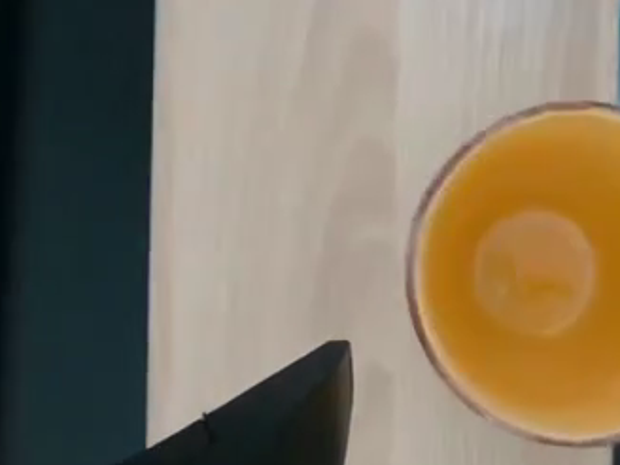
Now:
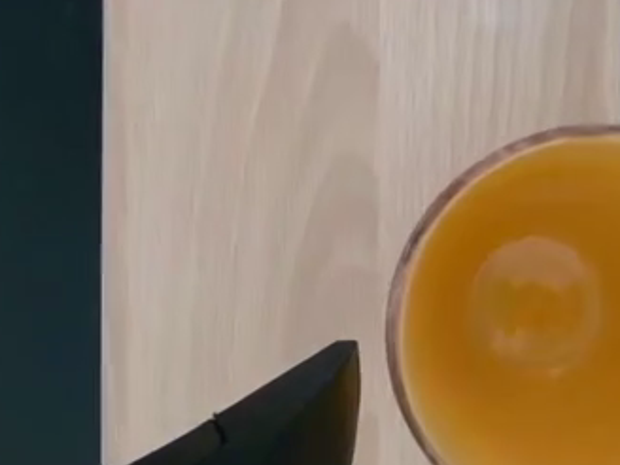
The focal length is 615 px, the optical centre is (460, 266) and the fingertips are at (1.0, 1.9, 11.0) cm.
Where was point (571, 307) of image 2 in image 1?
[568, 274]
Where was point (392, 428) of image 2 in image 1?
[407, 378]
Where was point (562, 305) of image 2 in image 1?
[559, 272]
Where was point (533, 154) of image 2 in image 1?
[524, 126]
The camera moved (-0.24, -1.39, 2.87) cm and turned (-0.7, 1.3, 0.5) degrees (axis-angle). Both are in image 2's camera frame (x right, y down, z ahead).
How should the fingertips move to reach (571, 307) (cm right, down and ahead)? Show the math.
In image 1: (568, 274)
Lens distortion: small
Corrected for the turn = (568, 274) rotated by (0.7, -1.3, -0.5) degrees = (554, 266)
Parallax in y = 266 - 307 = -41 px
Pixels from centre = 266 - 266 = 0 px
Depth = (focal length * move down - pixels from centre * move ahead) / parallax = (615 * (-1.39) - 0 * 2.87) / (-41) = (-854.85 - 0) / (-41) = -854.85 / (-41) = 20.9 cm
Right of the camera = (x - centre x) * depth / focal length = (571 - 460) * 20.9 / 615 = 3.8 cm
Down from the camera = (y - centre y) * depth / focal length = (307 - 266) * 20.9 / 615 = 1.4 cm
From the fingertips = (right, down, depth) - fingertips = (3.8, 1.4, 20.9) - (1.0, 1.9, 11.0) = (2.8, -0.5, 9.9) cm
Is that point where the fingertips would close? no
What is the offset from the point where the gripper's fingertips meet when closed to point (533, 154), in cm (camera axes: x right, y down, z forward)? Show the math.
In image 1: (524, 126)
Lens distortion: small
Corrected for the turn = (524, 126) rotated by (0.7, -1.3, -0.5) degrees = (509, 118)
Parallax in y = 118 - 154 = -36 px
Pixels from centre = 118 - 266 = -148 px
Depth = (focal length * move down - pixels from centre * move ahead) / parallax = (615 * (-1.39) - (-148) * 2.87) / (-36) = (-854.85 - (-424.76)) / (-36) = -430.09 / (-36) = 11.9 cm
Right of the camera = (x - centre x) * depth / focal length = (533 - 460) * 11.9 / 615 = 1.4 cm
Down from the camera = (y - centre y) * depth / focal length = (154 - 266) * 11.9 / 615 = -2.2 cm
From the fingertips = (right, down, depth) - fingertips = (1.4, -2.2, 11.9) - (1.0, 1.9, 11.0) = (0.4, -4.1, 0.9) cm
Is that point where the fingertips would close? no
